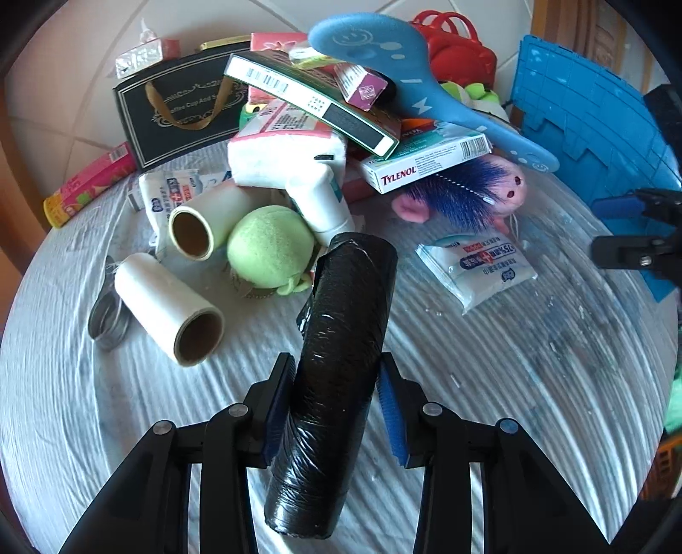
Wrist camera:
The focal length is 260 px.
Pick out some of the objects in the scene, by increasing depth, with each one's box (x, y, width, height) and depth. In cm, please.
white plastic film roll: [114, 253, 110, 113], 15.8 cm
green plush ball: [227, 205, 87, 90], 17.4 cm
white plastic film roll: [286, 162, 69, 84], 17.8 cm
white plastic film roll: [169, 179, 103, 82], 18.4 cm
purple pink plush toy: [392, 155, 134, 79], 19.3 cm
white wet wipes packet: [416, 230, 121, 84], 19.9 cm
white wet wipes packet: [139, 170, 65, 90], 20.2 cm

